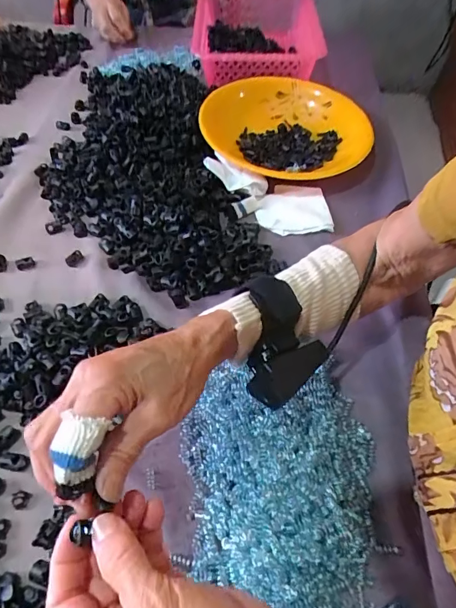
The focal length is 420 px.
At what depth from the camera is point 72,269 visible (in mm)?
495

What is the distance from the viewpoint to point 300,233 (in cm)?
52.5

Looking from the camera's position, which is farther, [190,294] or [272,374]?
[190,294]

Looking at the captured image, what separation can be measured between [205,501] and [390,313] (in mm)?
262

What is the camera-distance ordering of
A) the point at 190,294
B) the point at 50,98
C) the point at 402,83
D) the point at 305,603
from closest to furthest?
the point at 305,603
the point at 190,294
the point at 50,98
the point at 402,83

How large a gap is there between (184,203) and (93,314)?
17.4 cm

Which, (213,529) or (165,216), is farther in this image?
(165,216)

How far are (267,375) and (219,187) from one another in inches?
12.41

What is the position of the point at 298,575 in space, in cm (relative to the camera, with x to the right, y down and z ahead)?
(4.9, 19.0, 29.6)

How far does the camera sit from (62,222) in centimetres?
54.0

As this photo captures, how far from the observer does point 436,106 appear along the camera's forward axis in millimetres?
1715

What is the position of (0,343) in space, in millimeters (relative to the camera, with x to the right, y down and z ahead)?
(-232, 40, 431)

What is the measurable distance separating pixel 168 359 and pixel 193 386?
0.023 m

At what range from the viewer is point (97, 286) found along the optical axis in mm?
481

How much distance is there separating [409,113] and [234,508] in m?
1.826

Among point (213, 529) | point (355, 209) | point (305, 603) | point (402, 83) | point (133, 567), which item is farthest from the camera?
point (402, 83)

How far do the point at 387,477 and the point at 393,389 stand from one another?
0.090 metres

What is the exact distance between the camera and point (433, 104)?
1715mm

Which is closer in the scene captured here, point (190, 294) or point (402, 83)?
point (190, 294)

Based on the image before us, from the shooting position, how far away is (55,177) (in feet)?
1.896

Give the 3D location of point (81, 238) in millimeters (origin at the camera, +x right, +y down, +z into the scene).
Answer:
(-179, -80, 519)

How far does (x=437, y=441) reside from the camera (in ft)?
0.995

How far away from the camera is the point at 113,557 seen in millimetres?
205
